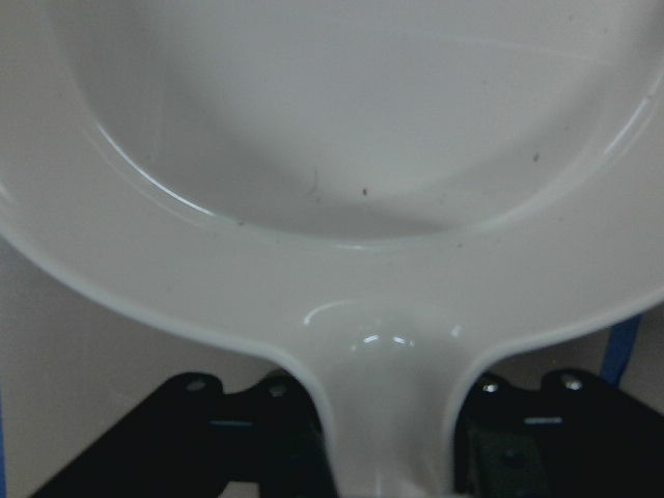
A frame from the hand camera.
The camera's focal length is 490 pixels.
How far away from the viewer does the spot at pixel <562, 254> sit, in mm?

approx. 144 mm

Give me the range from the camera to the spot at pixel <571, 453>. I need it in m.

approx. 0.089 m

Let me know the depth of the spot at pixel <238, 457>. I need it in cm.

approx. 9.7 cm

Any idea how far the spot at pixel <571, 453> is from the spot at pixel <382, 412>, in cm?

approx. 4.2 cm

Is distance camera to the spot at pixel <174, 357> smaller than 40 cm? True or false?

true

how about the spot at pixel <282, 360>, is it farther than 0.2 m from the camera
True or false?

false

